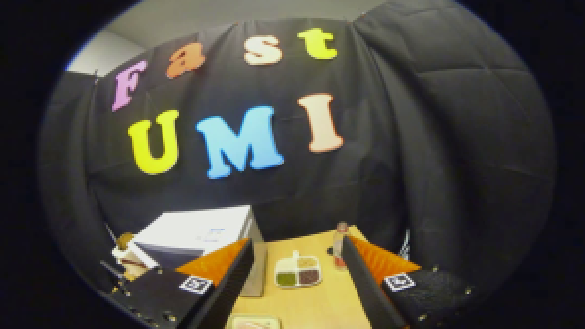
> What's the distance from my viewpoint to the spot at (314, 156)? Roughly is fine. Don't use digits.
Seventy-four centimetres.
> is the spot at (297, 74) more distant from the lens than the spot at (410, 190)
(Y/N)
Y.
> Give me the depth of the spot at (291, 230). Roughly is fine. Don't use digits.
Seventy-six centimetres.
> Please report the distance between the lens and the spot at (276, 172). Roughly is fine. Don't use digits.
Seventy-two centimetres.
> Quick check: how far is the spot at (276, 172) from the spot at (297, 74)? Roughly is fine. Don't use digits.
Fifty-one centimetres.
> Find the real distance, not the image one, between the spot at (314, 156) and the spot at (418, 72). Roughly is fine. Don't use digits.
Sixty-two centimetres.
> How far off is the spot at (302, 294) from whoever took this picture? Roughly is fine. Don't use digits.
Thirty-six centimetres.
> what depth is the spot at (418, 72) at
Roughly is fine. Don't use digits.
Forty-five centimetres.
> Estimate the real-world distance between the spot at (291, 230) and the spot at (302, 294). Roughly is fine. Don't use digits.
Forty-one centimetres.
